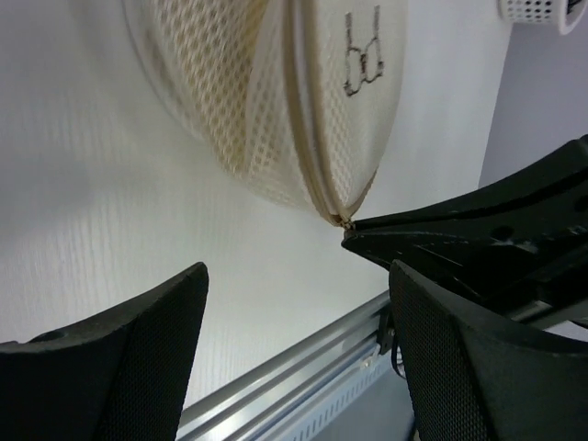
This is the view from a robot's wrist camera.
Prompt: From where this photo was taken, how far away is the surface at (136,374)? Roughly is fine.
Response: Maybe 8 cm.

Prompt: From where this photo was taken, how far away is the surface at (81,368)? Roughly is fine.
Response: Maybe 6 cm.

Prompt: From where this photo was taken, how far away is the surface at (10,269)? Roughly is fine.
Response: Maybe 16 cm.

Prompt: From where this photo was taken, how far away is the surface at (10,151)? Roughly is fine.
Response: Maybe 15 cm.

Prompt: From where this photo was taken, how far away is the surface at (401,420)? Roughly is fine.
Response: Maybe 67 cm.

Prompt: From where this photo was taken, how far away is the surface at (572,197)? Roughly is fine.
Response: Maybe 15 cm.

